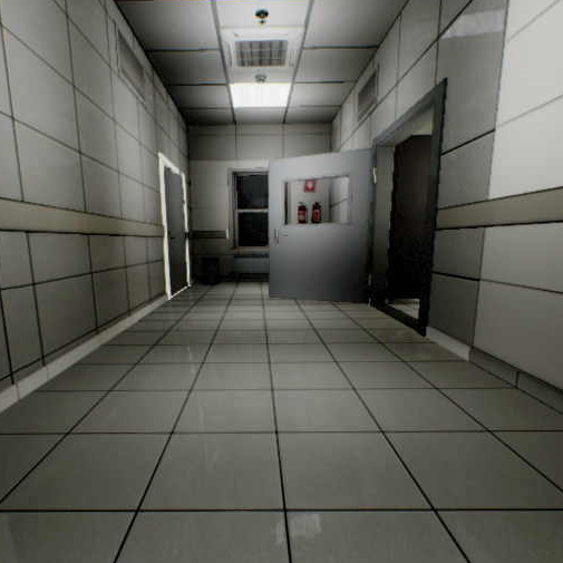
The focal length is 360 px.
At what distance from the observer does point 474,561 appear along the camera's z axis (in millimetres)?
997

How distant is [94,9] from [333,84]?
3.69m

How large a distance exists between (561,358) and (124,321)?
3515 mm

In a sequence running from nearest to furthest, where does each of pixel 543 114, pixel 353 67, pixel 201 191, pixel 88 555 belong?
1. pixel 88 555
2. pixel 543 114
3. pixel 353 67
4. pixel 201 191

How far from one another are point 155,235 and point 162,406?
3.34 meters

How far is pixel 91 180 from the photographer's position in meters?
3.04

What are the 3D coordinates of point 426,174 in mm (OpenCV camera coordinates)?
(1867, -1376, 4976)

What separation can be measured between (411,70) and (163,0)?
2.60 metres

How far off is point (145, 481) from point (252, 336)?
2153 millimetres

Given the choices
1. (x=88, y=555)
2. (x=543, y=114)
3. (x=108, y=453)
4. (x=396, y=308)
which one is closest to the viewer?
(x=88, y=555)

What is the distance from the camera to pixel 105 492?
3.92ft

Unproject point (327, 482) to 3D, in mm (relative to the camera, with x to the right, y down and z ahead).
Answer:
(169, 758, 1307)

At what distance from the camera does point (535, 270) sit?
2.17 metres

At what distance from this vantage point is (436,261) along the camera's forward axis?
3.30 m

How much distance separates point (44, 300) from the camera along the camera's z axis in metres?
2.25

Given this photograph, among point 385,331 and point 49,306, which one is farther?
point 385,331

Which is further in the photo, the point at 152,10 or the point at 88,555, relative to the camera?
the point at 152,10

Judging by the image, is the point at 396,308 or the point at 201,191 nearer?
the point at 396,308

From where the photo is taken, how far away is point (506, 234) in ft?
7.94

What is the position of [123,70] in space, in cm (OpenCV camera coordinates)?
(-171, -224, 388)

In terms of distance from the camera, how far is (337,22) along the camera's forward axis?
4.30 m

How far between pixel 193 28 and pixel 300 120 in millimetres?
3632

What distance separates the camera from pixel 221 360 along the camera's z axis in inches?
105
